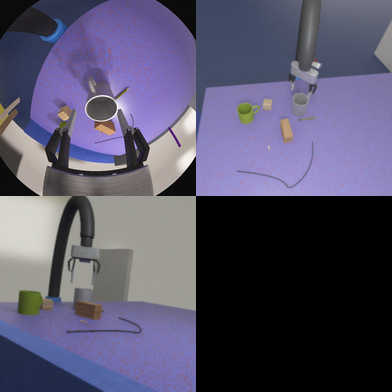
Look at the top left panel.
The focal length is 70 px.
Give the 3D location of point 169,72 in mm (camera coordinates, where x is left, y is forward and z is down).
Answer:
(-349, 203, -123)

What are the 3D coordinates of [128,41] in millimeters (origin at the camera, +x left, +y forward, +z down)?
(-99, 162, -185)

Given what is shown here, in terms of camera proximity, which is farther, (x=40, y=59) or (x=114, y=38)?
(x=40, y=59)

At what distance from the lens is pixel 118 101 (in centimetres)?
27.7

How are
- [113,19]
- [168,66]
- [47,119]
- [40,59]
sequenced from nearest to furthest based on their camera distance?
[113,19], [168,66], [47,119], [40,59]

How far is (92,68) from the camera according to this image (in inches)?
8.34

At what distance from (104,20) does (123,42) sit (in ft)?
0.329

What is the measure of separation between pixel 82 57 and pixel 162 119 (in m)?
0.651

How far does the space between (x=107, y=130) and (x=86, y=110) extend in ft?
0.566

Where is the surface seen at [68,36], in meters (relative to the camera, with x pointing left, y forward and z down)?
(0.094, 0.152, -0.197)

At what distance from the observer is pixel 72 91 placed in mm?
251

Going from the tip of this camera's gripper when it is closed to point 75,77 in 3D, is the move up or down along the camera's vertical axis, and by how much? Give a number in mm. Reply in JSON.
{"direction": "up", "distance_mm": 99}

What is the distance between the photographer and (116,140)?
0.446 m

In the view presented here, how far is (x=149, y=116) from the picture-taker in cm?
33.7

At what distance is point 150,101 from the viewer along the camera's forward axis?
280 millimetres

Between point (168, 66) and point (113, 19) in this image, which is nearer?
point (113, 19)

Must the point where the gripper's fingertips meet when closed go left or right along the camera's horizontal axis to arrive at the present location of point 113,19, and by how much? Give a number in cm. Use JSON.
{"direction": "right", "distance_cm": 5.1}

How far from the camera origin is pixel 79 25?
0.134 m

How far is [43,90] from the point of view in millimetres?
242

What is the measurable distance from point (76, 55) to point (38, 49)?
3.677 ft

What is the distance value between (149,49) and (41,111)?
57.8cm

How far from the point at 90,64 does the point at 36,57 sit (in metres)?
1.185

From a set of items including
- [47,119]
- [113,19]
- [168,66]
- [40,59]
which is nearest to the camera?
[113,19]

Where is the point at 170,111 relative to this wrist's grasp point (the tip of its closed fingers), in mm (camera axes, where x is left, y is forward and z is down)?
(-568, 192, 75)

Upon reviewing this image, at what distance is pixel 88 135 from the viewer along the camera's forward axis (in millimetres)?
398

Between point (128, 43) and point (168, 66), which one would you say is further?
point (168, 66)

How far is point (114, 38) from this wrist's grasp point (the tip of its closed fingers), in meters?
0.221
